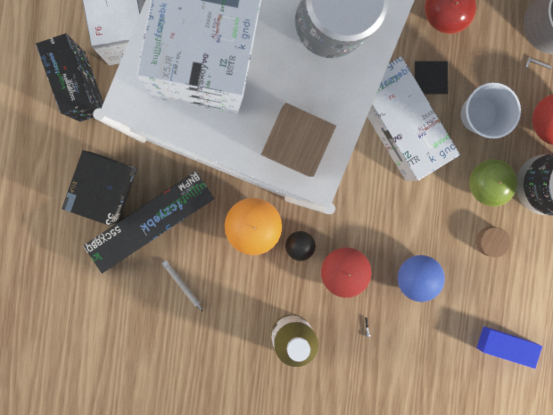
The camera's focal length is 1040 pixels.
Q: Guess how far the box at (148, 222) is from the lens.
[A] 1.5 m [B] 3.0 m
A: A
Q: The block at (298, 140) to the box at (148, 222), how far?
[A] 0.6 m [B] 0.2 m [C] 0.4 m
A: A
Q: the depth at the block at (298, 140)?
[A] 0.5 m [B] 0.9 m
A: B
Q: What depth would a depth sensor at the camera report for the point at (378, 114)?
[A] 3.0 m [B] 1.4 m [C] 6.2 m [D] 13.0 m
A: B
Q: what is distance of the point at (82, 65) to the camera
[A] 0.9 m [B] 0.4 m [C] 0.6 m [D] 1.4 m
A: D
